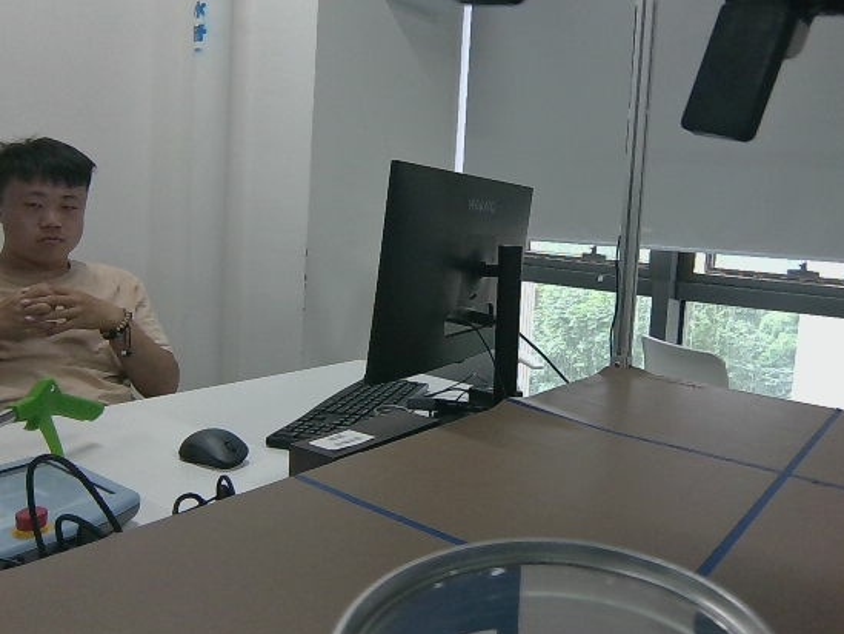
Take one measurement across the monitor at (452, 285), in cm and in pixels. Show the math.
Physical span ≈ 31.4 cm
Edge pixels: (442, 366), (466, 174)
Span in pixels = √((466 - 442)² + (366 - 174)²) = 193 px
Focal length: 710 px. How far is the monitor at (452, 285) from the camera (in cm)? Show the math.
Depth = focal length × physical span / span in pixels = 710 × 31.4 / 193 = 115.5 cm
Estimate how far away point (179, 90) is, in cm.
245.7
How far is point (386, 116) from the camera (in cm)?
259.1
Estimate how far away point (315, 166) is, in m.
2.322
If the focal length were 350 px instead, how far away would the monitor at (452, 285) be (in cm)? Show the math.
Depth = focal length × physical span / span in pixels = 350 × 31.4 / 193 = 56.9 cm
